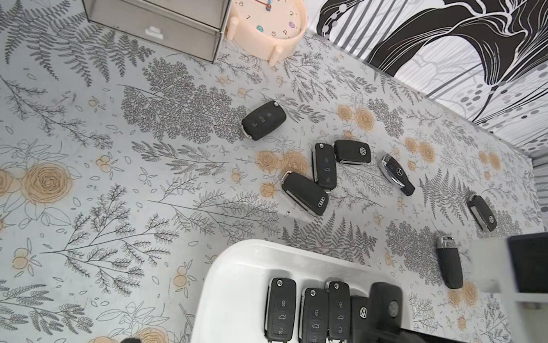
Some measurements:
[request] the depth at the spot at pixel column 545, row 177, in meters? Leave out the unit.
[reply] 0.697
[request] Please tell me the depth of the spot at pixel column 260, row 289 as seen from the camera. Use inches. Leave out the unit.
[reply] 11.8
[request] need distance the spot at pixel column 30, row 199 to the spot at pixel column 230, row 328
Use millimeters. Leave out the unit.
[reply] 232
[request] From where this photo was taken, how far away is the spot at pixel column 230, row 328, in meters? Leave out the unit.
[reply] 0.272
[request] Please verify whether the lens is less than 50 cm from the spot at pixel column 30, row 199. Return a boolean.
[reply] True
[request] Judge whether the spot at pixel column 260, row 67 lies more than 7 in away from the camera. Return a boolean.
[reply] True
